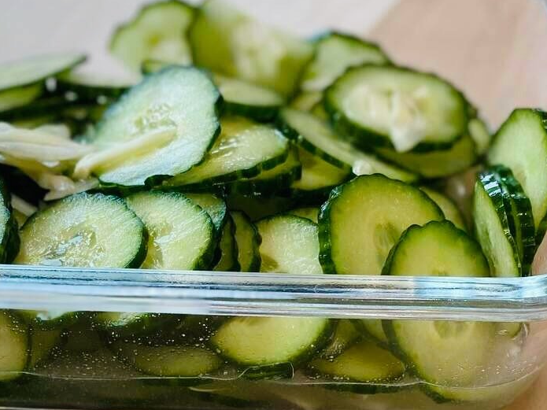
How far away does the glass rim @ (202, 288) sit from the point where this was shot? ~12.3 in.
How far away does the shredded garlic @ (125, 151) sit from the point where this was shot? ~14.1 in.
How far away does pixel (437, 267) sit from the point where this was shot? ~12.9 in.
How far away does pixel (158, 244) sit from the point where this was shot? ~13.2 in.
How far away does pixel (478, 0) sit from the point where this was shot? ~17.6 in.
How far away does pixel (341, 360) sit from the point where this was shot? ~12.9 in.
